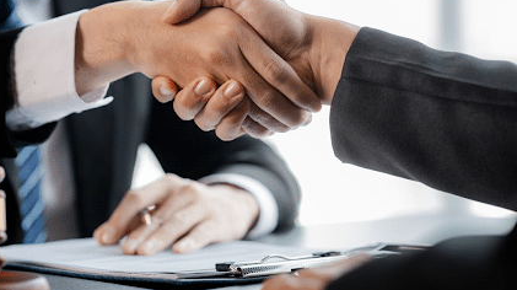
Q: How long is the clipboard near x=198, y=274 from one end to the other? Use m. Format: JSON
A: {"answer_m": 0.297}
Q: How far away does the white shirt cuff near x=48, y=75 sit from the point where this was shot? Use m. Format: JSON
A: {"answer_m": 0.900}
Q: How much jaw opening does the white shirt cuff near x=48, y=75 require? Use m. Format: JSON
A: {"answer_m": 0.105}
